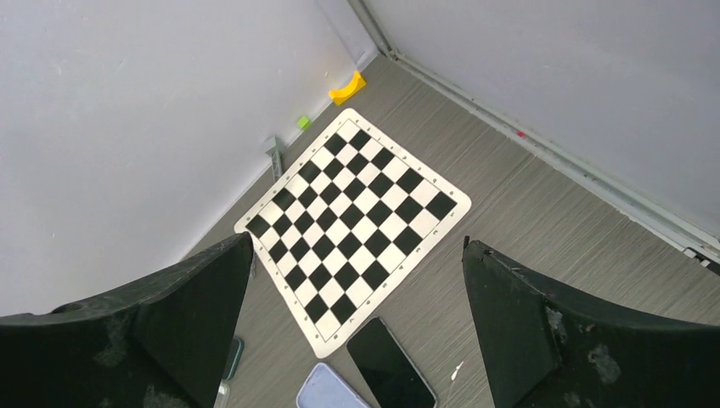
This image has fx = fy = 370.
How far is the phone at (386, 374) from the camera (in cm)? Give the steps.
True span: about 6.9 cm
Edges: (369, 387), (409, 358)
Apparent span = sqrt((409 - 369)^2 + (387 - 358)^2) = 49 px
Distance = focal length * true span / apparent span = 370 * 6.9 / 49 = 52.1 cm
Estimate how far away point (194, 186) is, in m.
0.765
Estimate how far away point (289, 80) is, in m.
0.736
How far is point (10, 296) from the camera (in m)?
0.696
